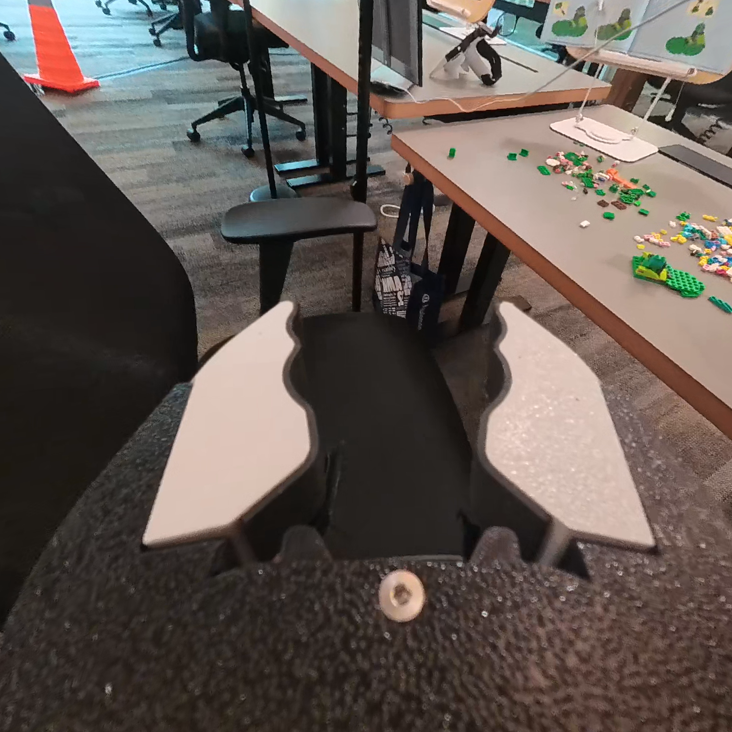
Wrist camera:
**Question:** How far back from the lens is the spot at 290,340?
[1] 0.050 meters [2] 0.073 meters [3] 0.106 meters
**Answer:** [3]

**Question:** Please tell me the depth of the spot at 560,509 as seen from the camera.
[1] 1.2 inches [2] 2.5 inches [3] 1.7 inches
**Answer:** [2]

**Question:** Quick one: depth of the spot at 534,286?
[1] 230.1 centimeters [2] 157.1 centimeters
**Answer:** [2]

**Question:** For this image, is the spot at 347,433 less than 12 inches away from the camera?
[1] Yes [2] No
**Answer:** [2]

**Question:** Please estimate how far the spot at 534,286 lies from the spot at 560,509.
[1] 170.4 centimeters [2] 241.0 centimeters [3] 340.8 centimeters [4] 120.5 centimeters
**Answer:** [1]

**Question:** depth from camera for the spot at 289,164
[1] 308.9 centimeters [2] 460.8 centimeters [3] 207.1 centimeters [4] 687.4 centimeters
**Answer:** [3]

